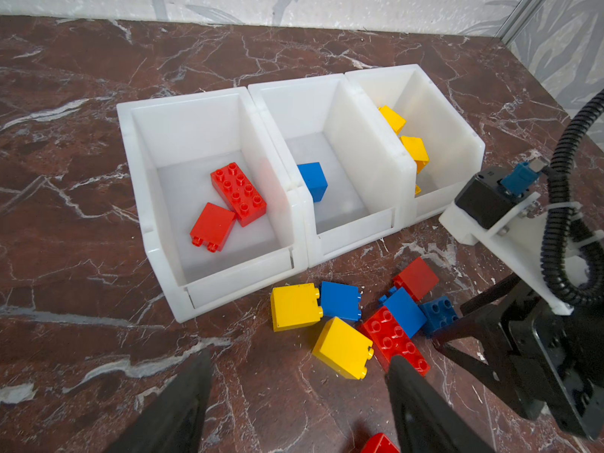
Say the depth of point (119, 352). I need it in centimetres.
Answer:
21.3
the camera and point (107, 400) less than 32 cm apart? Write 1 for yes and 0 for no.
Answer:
1
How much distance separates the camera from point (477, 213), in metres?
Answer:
0.178
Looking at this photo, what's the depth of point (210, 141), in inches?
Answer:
11.5
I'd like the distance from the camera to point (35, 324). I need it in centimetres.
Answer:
21.0
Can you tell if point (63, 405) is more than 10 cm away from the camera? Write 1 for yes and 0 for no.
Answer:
1
